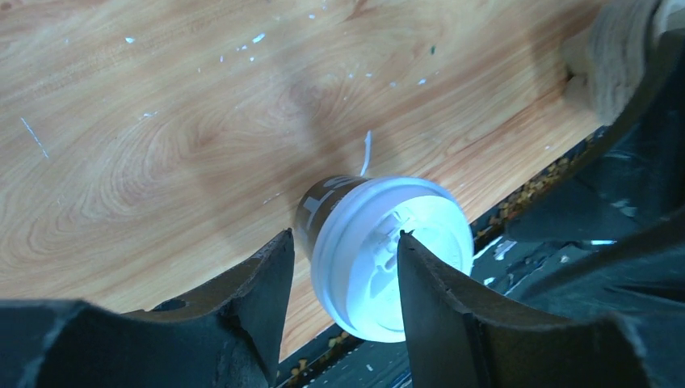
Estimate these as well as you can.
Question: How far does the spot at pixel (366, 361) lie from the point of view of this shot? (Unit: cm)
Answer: 30.7

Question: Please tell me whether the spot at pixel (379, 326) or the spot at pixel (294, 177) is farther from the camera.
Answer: spot at pixel (294, 177)

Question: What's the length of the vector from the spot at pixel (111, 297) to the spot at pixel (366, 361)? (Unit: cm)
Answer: 20.5

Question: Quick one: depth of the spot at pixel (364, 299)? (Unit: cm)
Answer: 15.9

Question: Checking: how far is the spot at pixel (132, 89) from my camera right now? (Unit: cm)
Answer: 19.4

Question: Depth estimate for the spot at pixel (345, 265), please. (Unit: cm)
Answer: 15.3

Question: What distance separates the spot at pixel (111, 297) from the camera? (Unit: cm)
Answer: 21.1

